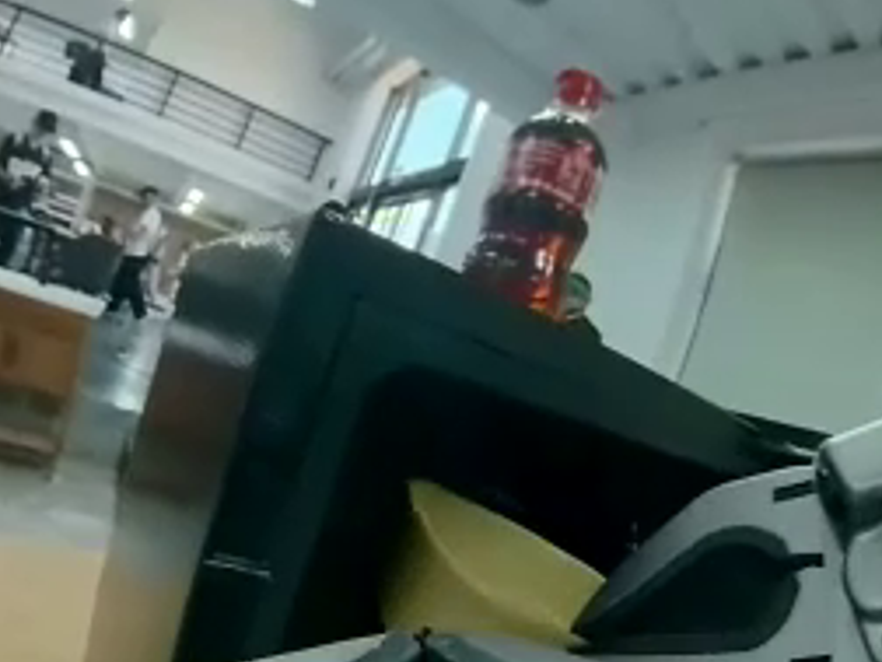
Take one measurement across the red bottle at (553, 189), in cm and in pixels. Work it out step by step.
Actual size: about 5.3 cm
Edges: (500, 170), (593, 204)
Size in the image = sqrt((593 - 500)^2 + (204 - 170)^2) = 99 px
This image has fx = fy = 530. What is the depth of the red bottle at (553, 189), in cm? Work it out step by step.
Distance from the camera = focal length * actual size / size in the image = 530 * 5.3 / 99 = 28.4 cm
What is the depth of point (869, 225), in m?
1.748
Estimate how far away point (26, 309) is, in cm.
183.1
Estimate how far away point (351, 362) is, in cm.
16.4
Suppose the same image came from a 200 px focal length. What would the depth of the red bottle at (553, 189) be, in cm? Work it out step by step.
Distance from the camera = focal length * actual size / size in the image = 200 * 5.3 / 99 = 10.7 cm
